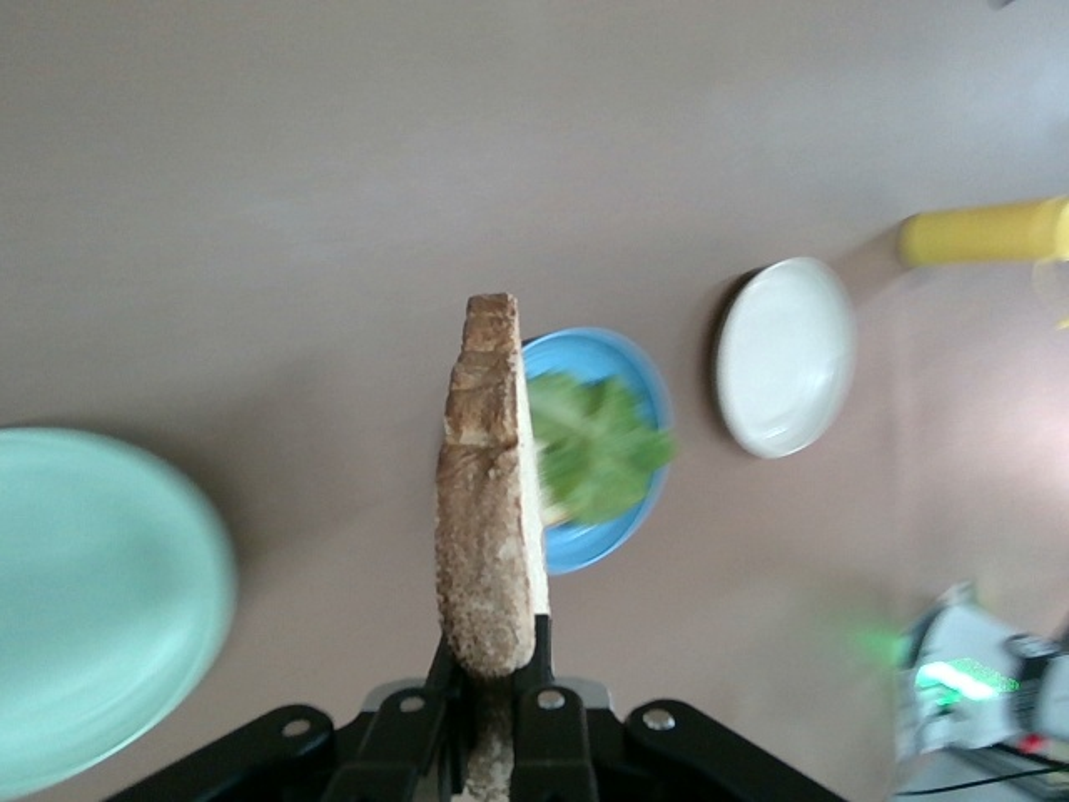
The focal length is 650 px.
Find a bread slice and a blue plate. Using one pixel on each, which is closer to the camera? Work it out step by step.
Bread slice: at (488, 530), depth ≈ 12.4 cm
Blue plate: at (592, 355), depth ≈ 54.3 cm
Comparison: 12.4 < 54.3
Answer: bread slice
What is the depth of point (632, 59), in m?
0.534
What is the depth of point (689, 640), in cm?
67.0
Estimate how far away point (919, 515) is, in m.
0.894
